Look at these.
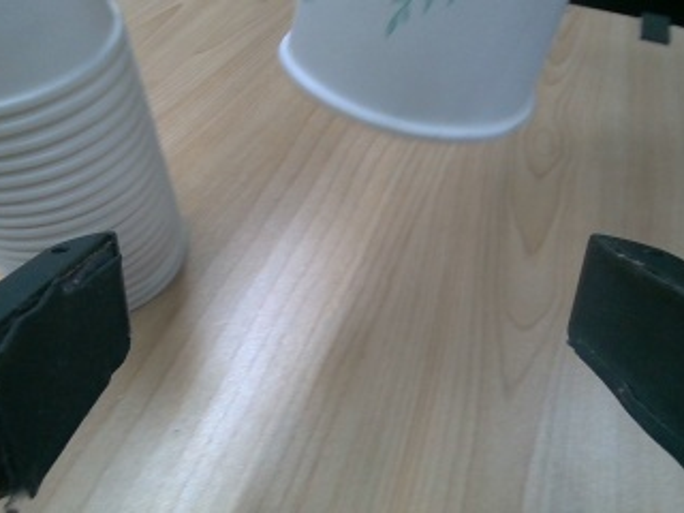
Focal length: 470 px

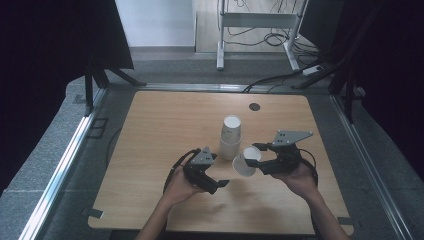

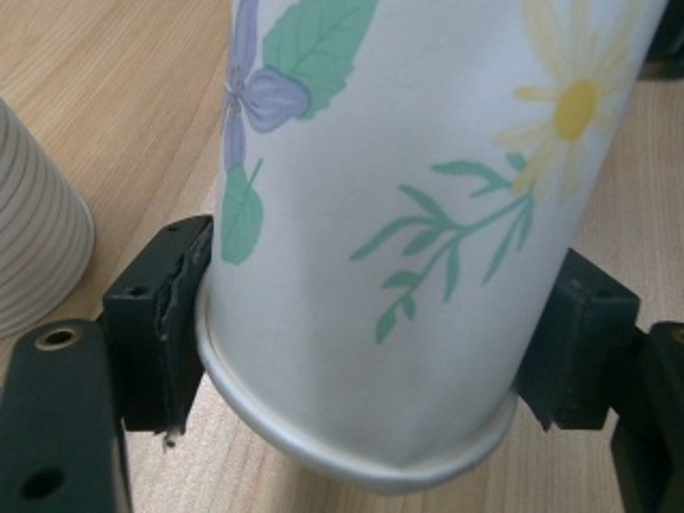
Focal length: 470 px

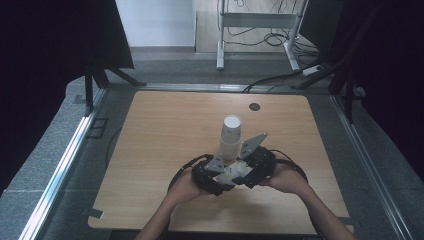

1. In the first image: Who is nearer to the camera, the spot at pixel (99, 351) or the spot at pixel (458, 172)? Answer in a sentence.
Looking at the spot at pixel (99, 351) and the spot at pixel (458, 172), the camera sits closer to the spot at pixel (99, 351).
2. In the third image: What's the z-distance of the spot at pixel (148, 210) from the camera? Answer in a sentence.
The spot at pixel (148, 210) lies at roughly 18.5 centimetres from the camera.
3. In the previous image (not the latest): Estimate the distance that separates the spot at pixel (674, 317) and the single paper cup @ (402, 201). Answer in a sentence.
Measured point to point, the spot at pixel (674, 317) and the single paper cup @ (402, 201) are 16.1 centimetres apart.
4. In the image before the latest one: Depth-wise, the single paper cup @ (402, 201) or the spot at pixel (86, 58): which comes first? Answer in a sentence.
Of the single paper cup @ (402, 201) and the spot at pixel (86, 58), the shallower in depth is the single paper cup @ (402, 201).
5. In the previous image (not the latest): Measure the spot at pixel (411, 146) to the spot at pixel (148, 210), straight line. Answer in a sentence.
As the crow flies, the spot at pixel (411, 146) to the spot at pixel (148, 210) is 16.0 centimetres.
